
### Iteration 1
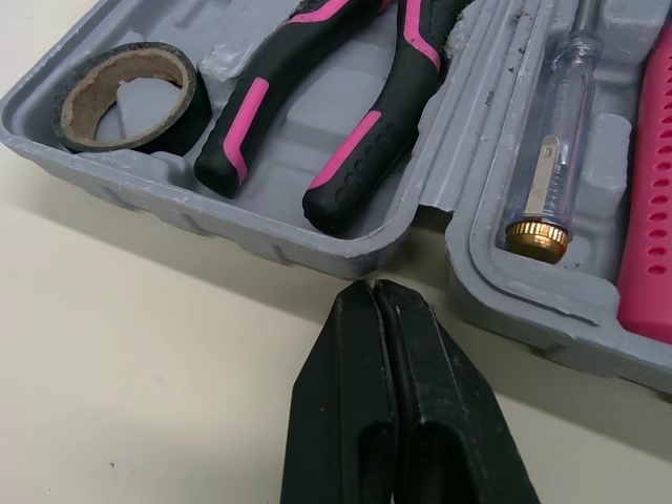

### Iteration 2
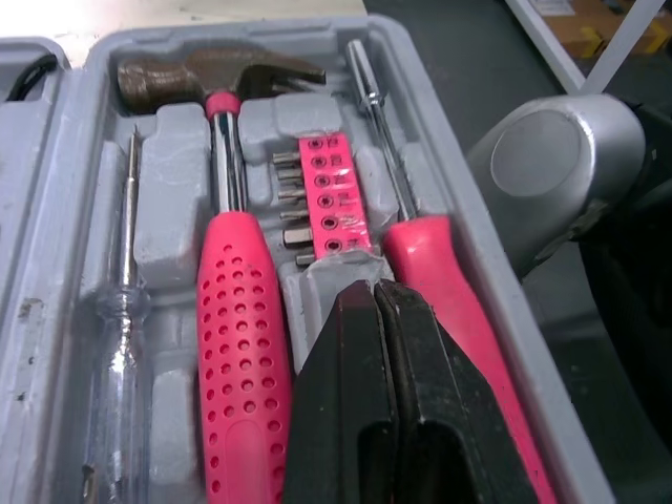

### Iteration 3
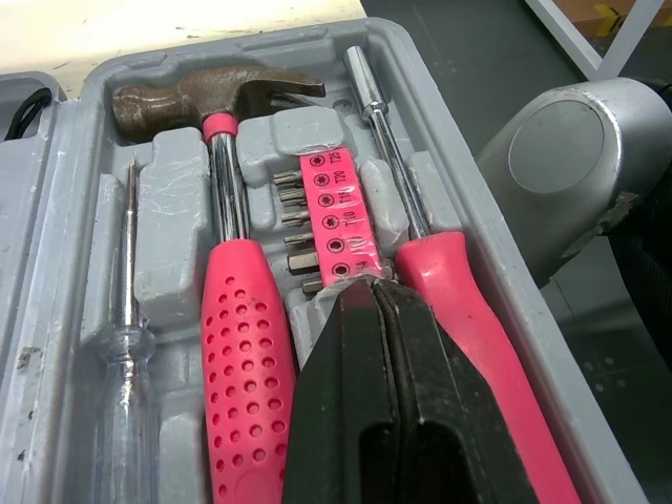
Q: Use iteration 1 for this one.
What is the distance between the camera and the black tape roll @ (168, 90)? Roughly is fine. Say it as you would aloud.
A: Twelve centimetres.
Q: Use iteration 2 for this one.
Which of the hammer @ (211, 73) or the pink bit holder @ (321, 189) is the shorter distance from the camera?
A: The pink bit holder.
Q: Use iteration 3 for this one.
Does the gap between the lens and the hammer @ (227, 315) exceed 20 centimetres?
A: No.
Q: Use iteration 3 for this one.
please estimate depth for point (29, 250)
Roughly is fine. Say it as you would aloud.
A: Ten centimetres.
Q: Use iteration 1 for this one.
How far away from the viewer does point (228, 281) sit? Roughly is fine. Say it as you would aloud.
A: Ten centimetres.
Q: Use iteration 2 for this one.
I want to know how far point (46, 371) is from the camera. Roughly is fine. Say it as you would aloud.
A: Nine centimetres.
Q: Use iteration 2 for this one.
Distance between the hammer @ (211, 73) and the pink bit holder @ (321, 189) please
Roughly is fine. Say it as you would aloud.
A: Seven centimetres.
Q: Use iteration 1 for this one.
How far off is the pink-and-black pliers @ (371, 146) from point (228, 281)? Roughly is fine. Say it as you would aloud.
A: Five centimetres.
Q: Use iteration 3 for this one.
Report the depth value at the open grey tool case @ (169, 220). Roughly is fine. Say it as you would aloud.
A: Eleven centimetres.
